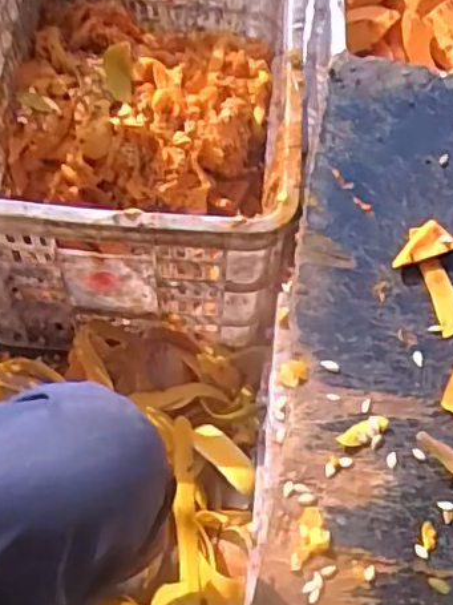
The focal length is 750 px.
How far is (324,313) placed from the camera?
24.33 inches

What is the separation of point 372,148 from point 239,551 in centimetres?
41.1

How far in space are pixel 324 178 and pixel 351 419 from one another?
0.231 m

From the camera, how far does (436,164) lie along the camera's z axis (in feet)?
2.271

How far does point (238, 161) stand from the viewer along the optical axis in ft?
3.236

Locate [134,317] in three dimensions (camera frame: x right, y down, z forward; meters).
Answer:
(-0.103, 0.016, 0.836)

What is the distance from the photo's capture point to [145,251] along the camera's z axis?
705mm

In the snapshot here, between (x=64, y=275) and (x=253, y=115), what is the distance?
0.370 metres

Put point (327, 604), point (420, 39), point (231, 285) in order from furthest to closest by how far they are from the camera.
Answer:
1. point (420, 39)
2. point (231, 285)
3. point (327, 604)

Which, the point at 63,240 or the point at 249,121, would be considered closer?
the point at 63,240

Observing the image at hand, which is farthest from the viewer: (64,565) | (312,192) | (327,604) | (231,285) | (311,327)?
(231,285)

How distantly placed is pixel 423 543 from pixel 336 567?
6.5 cm

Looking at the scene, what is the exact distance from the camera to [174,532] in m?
0.751

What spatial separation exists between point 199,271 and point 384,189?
194 millimetres

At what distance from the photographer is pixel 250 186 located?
1014mm

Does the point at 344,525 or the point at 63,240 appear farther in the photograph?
the point at 63,240

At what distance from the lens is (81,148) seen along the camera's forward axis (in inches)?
35.76

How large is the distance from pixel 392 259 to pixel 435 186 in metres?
0.097

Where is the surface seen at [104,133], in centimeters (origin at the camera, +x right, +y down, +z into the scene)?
(-14.7, -20.3, 90.1)

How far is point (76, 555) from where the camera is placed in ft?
1.245

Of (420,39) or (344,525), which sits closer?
(344,525)

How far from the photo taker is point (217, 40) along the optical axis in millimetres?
1048

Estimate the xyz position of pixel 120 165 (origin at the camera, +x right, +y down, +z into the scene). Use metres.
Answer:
(-0.129, -0.167, 0.912)
